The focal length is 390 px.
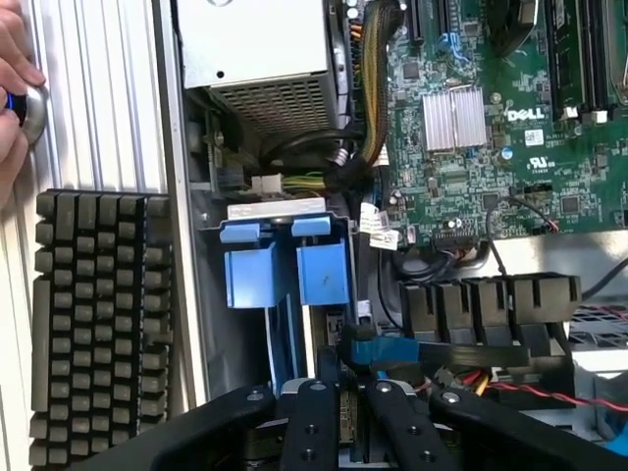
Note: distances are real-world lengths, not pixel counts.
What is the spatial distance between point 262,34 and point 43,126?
0.30 metres

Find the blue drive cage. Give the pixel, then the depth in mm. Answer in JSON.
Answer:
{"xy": [284, 269], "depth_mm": 196}

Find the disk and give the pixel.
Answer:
(351, 420)

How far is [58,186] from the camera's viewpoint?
356 millimetres

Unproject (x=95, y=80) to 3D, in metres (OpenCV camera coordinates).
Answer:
(-0.200, -0.146, 0.351)

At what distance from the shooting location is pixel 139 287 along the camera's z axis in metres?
0.32

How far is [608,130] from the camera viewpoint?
28.7 cm

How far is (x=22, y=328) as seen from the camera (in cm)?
36.5

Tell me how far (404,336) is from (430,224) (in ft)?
0.33

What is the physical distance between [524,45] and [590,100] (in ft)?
0.21

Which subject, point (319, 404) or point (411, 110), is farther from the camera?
point (411, 110)

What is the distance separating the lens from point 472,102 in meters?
0.29

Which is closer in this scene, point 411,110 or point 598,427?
point 598,427

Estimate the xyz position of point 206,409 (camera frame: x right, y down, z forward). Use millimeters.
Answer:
(-26, 42, 94)

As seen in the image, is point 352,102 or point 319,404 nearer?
point 319,404

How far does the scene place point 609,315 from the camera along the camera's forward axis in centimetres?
27.2

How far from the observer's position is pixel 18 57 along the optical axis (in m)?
0.33

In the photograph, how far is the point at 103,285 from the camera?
318 mm

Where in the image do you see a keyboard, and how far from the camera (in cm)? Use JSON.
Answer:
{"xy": [99, 324], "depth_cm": 32.1}

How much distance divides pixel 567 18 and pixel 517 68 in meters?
0.04

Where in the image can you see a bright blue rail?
[383, 349]
